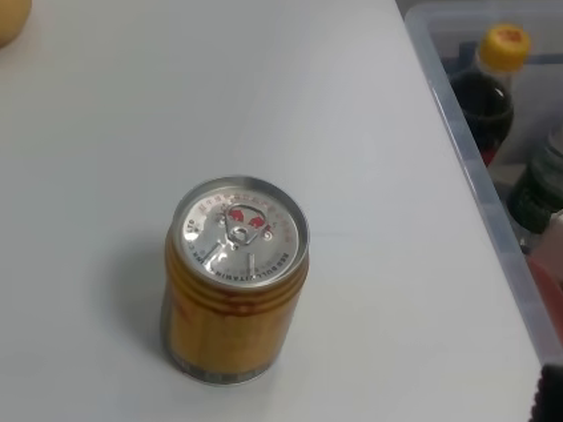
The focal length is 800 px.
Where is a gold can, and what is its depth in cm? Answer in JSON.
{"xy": [234, 281], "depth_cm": 33.5}
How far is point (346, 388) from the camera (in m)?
0.40
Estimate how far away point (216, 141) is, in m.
0.50
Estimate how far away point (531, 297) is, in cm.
43.9
